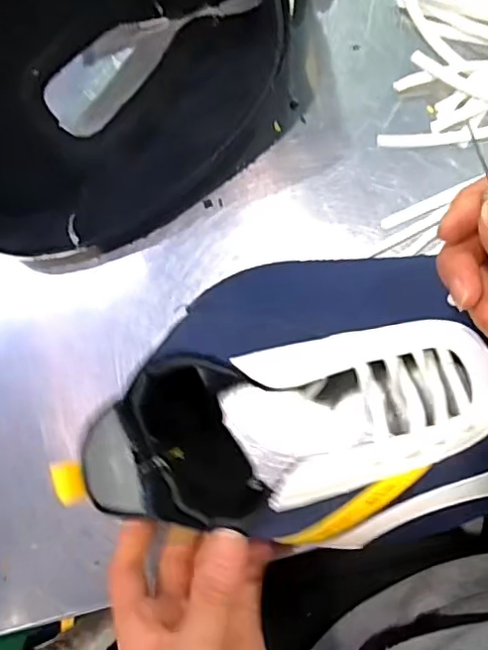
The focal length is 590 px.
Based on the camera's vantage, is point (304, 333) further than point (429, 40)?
No

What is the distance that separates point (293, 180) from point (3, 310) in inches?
7.86

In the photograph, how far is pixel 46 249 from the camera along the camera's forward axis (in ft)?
1.208

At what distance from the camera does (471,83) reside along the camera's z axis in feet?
1.092

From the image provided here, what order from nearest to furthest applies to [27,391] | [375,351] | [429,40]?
[375,351]
[429,40]
[27,391]

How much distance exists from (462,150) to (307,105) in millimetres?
94

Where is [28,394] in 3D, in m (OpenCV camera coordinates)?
(-0.128, 0.045, 0.381)

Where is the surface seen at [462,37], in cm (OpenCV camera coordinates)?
(12.6, -16.2, 34.0)

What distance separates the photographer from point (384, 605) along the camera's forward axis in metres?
0.382

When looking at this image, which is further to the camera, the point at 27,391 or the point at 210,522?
the point at 27,391

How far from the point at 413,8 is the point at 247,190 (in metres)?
0.139

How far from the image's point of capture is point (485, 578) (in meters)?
0.364

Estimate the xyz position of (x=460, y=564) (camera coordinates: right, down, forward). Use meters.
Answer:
(0.153, 0.169, 0.383)

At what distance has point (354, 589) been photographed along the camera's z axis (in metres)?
0.428

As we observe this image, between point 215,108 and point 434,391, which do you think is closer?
point 434,391

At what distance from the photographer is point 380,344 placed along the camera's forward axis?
0.277 metres

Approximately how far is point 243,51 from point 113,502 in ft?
0.881

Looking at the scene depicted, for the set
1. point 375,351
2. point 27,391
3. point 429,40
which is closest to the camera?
point 375,351

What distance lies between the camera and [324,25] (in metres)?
0.365

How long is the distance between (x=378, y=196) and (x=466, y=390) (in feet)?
0.420

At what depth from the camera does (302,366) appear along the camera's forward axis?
265 millimetres

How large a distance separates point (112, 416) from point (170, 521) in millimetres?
56

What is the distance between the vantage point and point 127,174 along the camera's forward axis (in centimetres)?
37.3
